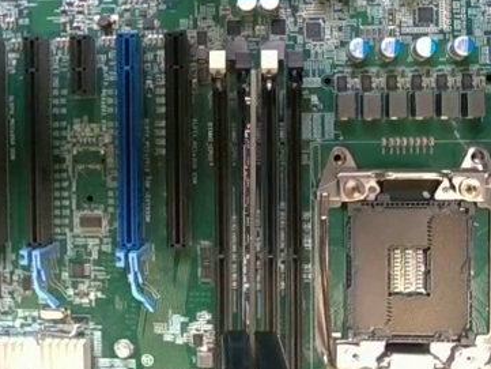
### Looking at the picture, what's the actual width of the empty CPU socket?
Around 4.8cm.

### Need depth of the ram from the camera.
Around 22.1cm.

